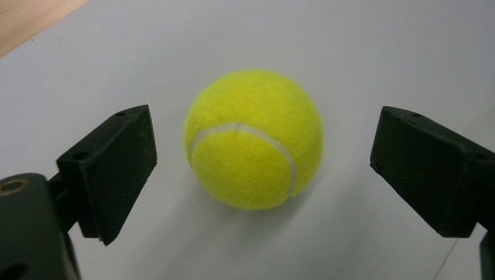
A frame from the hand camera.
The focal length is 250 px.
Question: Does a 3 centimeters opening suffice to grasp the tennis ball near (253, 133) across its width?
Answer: no

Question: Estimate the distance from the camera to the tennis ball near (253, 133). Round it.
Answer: 10 centimeters

